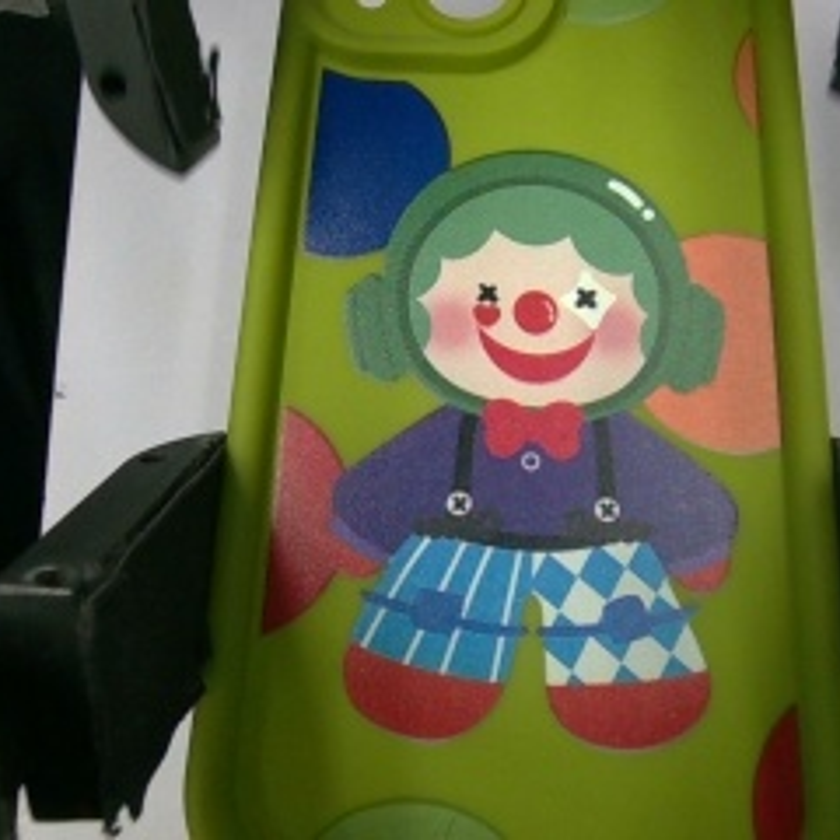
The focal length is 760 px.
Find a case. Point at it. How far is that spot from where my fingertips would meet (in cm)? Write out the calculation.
Where the fingertips would meet: at (503, 464), depth ~ 11.2 cm
Case: at (526, 435), depth ~ 9.3 cm
Ahead = object depth - fingertip depth = 9.3 - 11.2 = -1.9 cm
Right of the fingertips ~ 0.1 cm
Down from the fingertips ~ -0.5 cm
Straight-line distance = sqrt(ahead**2 + right**2 + down**2) = sqrt((-1.9)**2 + 0.1**2 + (-0.5)**2) = 2.0 cm
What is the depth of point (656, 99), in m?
0.103
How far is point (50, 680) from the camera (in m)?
0.062
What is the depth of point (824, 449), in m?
0.089
